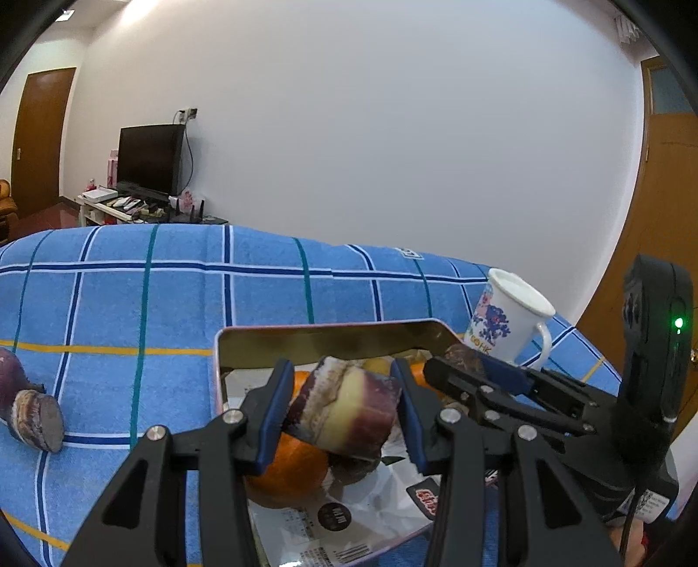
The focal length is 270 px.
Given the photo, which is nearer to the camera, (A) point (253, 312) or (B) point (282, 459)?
(B) point (282, 459)

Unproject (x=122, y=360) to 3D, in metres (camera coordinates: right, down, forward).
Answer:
(-0.169, 0.048, 0.150)

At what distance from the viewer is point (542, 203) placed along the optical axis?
0.888 metres

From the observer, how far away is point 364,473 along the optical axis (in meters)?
0.131

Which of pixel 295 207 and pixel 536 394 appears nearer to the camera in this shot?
pixel 536 394

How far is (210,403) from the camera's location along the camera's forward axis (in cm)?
15.8

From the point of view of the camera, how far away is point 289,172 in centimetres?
118.6

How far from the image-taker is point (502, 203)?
963 mm

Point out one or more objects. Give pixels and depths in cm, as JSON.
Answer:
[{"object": "tin", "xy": [331, 338], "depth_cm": 20.3}, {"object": "purple-and-cream cane chunk", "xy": [344, 408], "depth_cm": 8.3}]

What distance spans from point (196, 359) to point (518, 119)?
4.373ft

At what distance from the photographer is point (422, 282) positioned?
0.324 meters

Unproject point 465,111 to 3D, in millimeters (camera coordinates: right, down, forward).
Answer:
(526, -798, 838)

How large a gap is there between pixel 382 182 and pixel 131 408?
1178mm

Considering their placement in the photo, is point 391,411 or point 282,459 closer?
point 391,411

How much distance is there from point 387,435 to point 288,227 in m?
1.326

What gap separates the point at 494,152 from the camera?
878 millimetres

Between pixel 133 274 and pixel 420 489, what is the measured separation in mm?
285

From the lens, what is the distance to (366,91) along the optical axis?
924 millimetres
